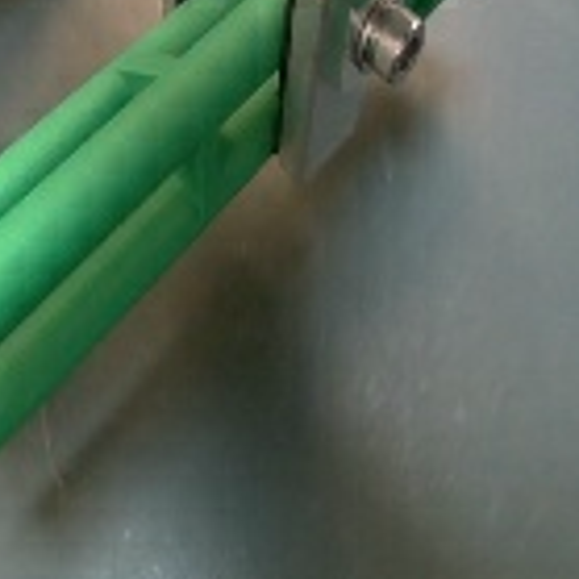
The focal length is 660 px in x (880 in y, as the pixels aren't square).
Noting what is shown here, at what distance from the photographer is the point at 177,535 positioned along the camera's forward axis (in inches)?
5.49

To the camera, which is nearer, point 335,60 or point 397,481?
point 335,60

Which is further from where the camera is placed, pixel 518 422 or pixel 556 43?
pixel 556 43

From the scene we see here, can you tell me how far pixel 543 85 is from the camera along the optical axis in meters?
0.196

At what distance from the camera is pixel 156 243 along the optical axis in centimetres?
10.7

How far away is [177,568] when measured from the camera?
0.137m

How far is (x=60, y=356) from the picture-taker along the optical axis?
0.319 feet

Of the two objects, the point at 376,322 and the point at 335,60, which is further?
the point at 376,322

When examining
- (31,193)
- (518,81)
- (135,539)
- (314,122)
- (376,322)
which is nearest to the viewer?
(31,193)

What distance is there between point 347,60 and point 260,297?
6.4 centimetres

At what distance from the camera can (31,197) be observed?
0.088 m

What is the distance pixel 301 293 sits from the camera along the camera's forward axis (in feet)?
0.539

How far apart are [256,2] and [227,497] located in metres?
0.078

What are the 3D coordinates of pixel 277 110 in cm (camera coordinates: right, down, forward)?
(-0.2, -2.6, 12.3)

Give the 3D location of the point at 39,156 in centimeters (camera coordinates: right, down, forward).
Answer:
(-3.7, -1.5, 9.3)

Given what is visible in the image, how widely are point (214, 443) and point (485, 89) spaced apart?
11.2 cm

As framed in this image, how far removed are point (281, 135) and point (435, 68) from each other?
0.088 metres

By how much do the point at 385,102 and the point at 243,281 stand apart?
6.1 centimetres

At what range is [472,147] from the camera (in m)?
0.185

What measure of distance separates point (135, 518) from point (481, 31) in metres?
0.148

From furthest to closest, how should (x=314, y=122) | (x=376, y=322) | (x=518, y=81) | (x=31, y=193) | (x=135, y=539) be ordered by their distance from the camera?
(x=518, y=81) → (x=376, y=322) → (x=135, y=539) → (x=314, y=122) → (x=31, y=193)

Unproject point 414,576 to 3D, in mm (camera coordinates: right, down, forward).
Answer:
(25, 44, 140)

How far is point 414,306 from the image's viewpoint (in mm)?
165
